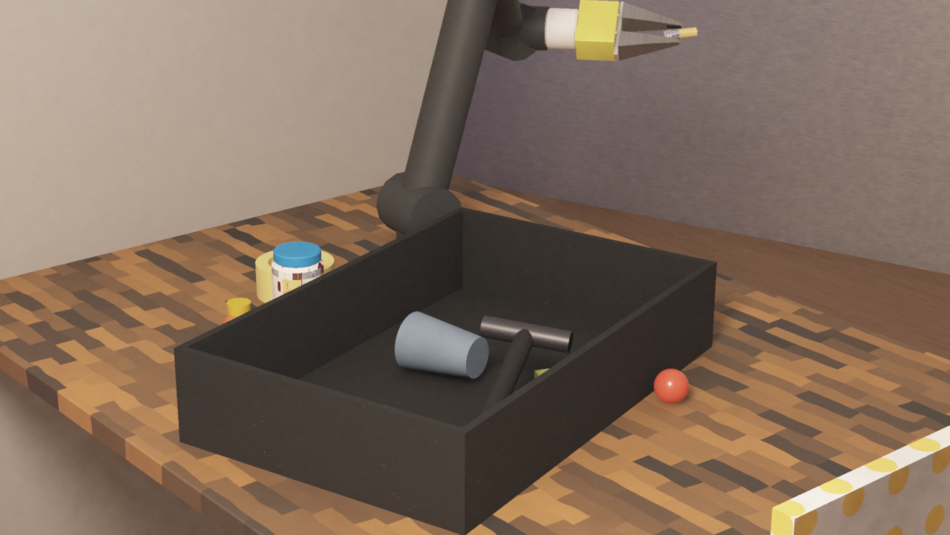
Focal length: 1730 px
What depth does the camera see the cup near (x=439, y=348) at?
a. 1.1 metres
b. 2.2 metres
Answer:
b.
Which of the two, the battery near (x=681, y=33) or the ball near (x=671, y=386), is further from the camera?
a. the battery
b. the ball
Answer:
a.
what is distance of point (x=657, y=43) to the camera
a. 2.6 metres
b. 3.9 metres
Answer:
a.
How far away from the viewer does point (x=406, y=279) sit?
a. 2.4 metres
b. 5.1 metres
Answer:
a.
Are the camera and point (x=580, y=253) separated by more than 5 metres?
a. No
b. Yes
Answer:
a.
